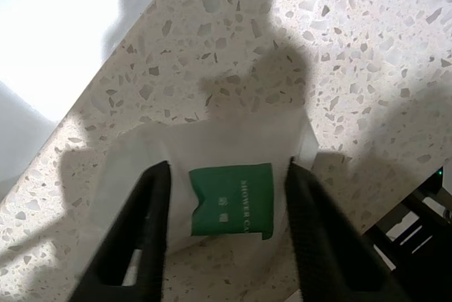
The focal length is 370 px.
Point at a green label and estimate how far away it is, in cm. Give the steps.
Position in the image: (232, 200)
Edge pixels: (198, 203), (273, 201)
Size in pixels = sqrt((273 - 198)^2 + (203 - 201)^2) = 75 px
True size ≈ 2.5 cm
Depth = focal length * true size / size in pixels = 370 * 2.5 / 75 = 12.3 cm
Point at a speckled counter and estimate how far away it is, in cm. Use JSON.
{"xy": [346, 52], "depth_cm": 13.0}
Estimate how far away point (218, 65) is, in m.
0.130
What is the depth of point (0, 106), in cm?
21.7
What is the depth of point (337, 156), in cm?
14.7
